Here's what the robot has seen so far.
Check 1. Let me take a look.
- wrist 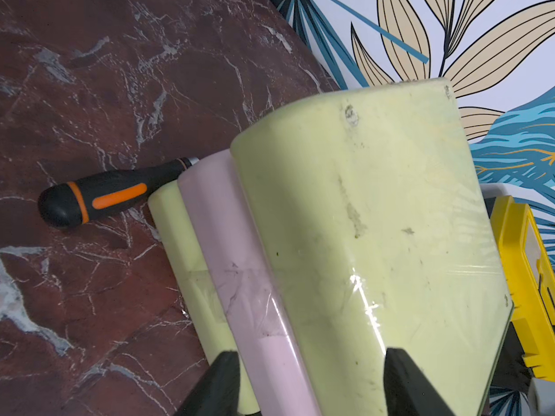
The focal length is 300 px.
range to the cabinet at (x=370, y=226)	136 millimeters
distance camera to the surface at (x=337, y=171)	131 millimeters
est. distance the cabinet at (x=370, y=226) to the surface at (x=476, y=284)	124 millimeters
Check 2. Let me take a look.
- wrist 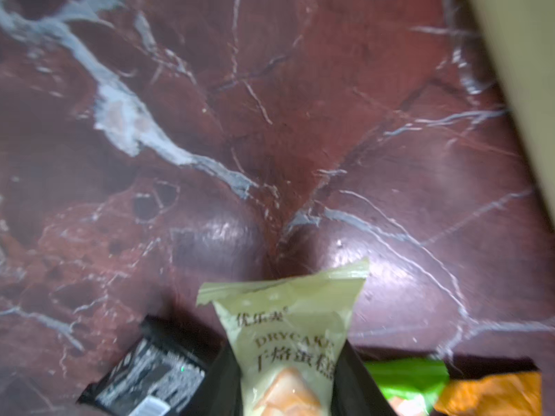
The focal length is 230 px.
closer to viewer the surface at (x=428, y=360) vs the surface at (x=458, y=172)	the surface at (x=458, y=172)
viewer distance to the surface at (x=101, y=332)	132 millimeters
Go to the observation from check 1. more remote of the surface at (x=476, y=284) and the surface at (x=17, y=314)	the surface at (x=17, y=314)
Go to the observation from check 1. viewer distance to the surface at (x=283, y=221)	146 millimeters
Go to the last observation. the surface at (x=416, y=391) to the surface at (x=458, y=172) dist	104 millimeters
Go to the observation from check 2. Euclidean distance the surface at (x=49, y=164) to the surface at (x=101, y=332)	88 millimeters
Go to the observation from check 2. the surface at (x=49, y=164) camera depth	101 millimeters
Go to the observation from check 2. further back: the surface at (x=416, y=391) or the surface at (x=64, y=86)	the surface at (x=416, y=391)
